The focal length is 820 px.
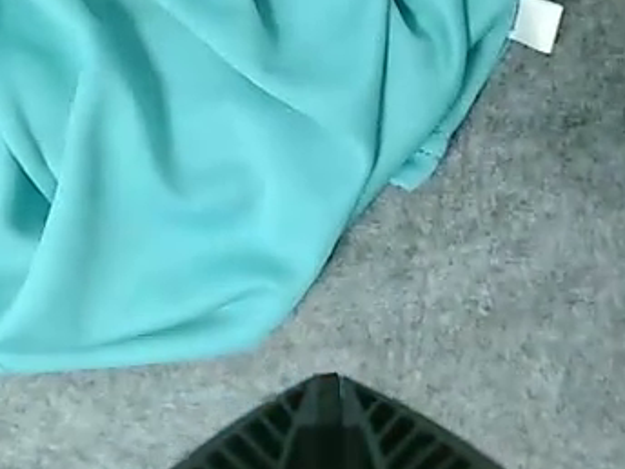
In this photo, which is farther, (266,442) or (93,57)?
(93,57)

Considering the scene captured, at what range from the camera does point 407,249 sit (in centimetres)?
23.2

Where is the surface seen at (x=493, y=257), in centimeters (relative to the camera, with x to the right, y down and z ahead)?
(5.1, 0.6, 22.8)

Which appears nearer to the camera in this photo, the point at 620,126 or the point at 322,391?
the point at 322,391

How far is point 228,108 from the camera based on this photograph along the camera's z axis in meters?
0.22

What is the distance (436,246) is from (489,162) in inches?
1.09

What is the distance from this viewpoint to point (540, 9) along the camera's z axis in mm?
212

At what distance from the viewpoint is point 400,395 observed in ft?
0.78

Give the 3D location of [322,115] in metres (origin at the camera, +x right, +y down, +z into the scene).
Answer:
(0.003, -0.030, 0.212)

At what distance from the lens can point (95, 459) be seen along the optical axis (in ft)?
0.85

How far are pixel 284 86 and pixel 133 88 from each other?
0.04 metres

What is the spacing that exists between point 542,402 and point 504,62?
0.317 ft

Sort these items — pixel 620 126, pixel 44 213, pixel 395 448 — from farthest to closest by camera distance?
pixel 44 213
pixel 620 126
pixel 395 448

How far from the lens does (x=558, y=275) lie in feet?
0.74

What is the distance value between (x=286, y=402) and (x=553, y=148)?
0.13 m

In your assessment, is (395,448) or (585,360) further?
(585,360)

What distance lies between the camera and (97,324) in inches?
9.58

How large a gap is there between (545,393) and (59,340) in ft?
0.47

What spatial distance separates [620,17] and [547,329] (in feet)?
0.28

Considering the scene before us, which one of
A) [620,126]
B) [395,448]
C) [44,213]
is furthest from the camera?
[44,213]

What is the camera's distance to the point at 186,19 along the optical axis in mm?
213

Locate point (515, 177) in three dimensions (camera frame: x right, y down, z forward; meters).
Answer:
(0.056, -0.016, 0.223)

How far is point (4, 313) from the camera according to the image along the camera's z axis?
0.25 m
